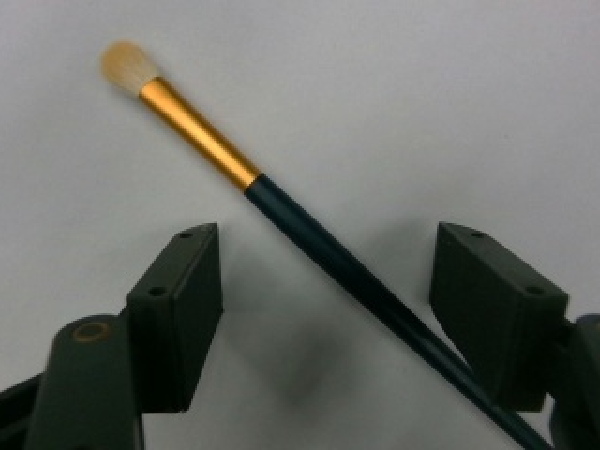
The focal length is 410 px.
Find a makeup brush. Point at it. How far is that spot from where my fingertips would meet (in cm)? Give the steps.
Where the fingertips would meet: pixel (330, 251), depth ≈ 11.4 cm
Makeup brush: pixel (128, 68), depth ≈ 10.9 cm
Forward = object depth - fingertip depth = 10.9 - 11.4 = -0.5 cm
Right of the fingertips ≈ -5.5 cm
Down from the fingertips ≈ -5.0 cm
Distance = √(forward² + right² + down²) = √((-0.5)² + (-5.5)² + (-5.0)²) = 7.4 cm
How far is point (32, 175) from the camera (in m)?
0.114
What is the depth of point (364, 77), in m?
0.111
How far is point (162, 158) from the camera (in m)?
0.114
